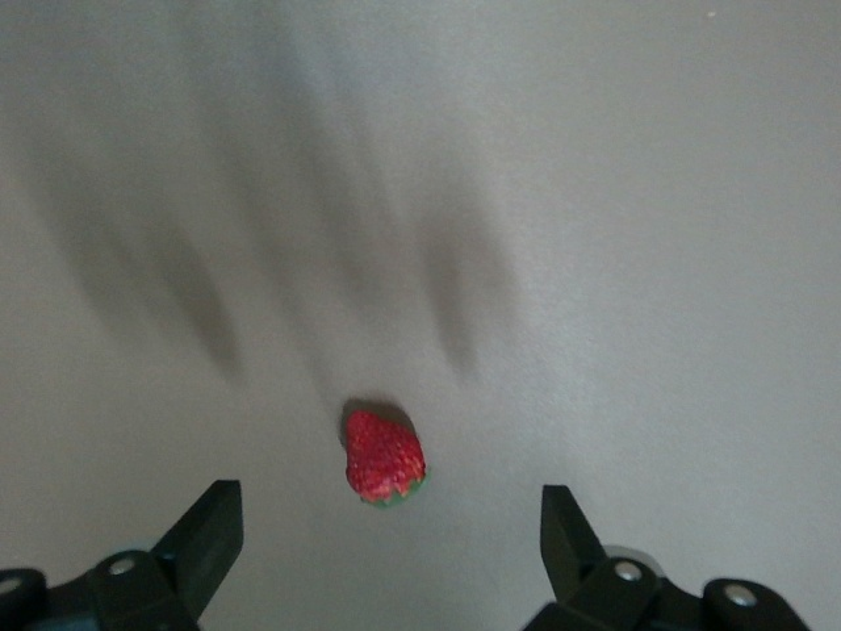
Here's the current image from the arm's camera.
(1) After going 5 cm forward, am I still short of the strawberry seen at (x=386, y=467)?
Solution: No
